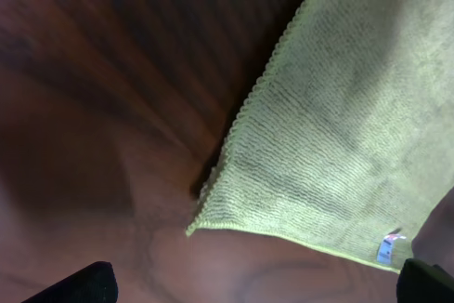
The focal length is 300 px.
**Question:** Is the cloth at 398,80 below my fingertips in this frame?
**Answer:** No.

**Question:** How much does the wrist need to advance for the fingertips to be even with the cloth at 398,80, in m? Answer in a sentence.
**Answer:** Depth-wise, along the approach, the cloth at 398,80 lies in front of the fingers by 0.098m.

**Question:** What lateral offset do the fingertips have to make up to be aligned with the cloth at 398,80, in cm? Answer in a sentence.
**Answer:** The sideways correction needed to align the end effector with the cloth at 398,80 is 8.1cm right.

